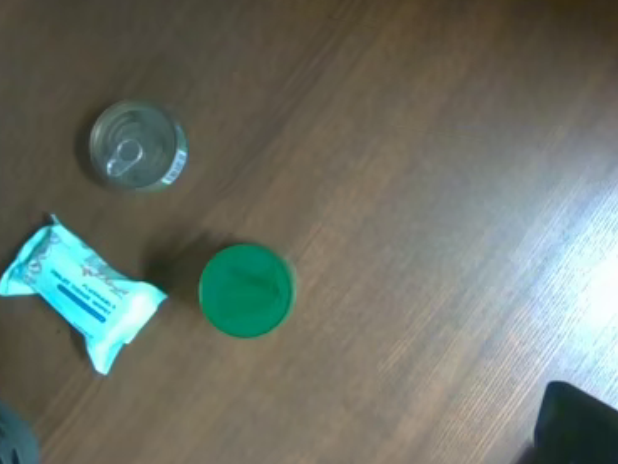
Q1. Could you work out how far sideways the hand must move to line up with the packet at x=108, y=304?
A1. Left 12.9 centimetres

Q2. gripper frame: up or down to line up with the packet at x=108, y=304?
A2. Down

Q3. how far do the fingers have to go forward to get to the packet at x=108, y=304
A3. 29.5 centimetres

